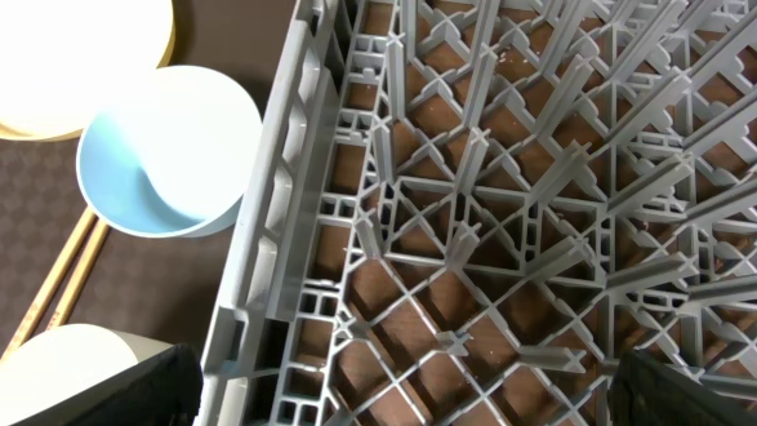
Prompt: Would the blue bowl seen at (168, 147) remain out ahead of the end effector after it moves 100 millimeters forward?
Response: yes

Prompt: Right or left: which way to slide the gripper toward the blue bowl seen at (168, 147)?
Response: left

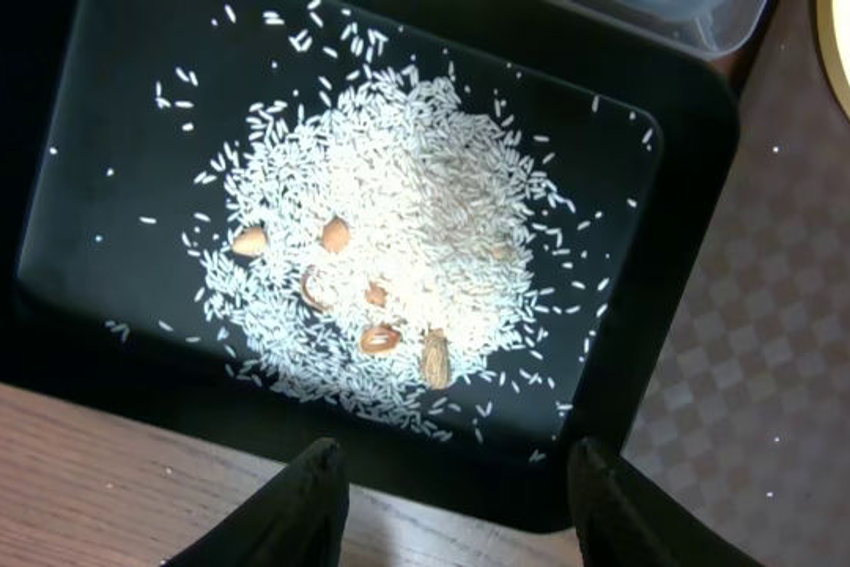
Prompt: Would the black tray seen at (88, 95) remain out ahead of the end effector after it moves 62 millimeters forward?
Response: yes

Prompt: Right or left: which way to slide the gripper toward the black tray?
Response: left

